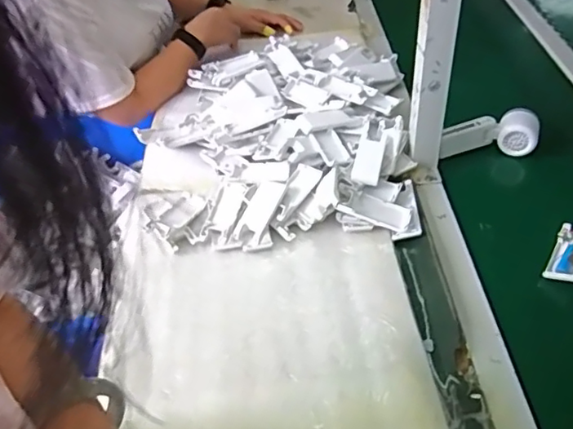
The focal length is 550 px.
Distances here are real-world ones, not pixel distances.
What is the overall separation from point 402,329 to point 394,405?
0.096 metres

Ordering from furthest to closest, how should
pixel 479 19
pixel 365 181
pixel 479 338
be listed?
pixel 479 19 → pixel 365 181 → pixel 479 338

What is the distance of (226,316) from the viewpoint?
0.656 metres

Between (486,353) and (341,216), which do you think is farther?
(341,216)

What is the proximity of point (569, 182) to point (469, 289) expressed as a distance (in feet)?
1.035

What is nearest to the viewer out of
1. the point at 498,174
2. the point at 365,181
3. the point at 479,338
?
the point at 479,338

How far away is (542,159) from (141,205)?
24.42 inches

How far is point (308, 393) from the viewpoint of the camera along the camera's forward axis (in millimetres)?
574

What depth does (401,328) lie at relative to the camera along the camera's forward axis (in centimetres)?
62.6

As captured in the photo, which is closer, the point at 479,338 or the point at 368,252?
the point at 479,338

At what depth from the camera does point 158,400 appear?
578 mm

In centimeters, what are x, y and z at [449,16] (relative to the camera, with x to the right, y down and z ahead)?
(20.1, -24.4, 67.7)

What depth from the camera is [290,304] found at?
0.663 metres

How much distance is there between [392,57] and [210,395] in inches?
27.56

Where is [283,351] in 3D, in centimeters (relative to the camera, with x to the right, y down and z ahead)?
(-0.3, 15.3, 61.6)

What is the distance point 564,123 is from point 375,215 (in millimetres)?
413

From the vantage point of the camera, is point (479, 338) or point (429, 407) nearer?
point (429, 407)

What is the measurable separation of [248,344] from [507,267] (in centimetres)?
41.0

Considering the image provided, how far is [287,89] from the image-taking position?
0.915 metres

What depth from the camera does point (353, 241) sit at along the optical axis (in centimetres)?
73.0

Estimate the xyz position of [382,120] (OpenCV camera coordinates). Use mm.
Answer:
(149, -146, 853)

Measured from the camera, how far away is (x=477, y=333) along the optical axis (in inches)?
24.11

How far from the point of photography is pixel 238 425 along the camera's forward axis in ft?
1.811
